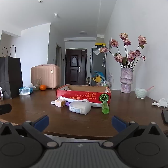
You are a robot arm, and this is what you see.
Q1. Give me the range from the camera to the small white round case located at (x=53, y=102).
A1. The depth is 51.7 cm.

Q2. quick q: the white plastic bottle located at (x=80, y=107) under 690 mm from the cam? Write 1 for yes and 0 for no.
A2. 1

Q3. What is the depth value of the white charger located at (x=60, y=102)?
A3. The depth is 47.0 cm.

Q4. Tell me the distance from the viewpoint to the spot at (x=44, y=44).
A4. Roughly 291.9 cm from the viewpoint.

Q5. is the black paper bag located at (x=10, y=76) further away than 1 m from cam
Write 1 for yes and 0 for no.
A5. 0

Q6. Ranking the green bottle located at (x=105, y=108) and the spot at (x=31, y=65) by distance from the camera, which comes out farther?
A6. The spot at (x=31, y=65) is the more distant one.

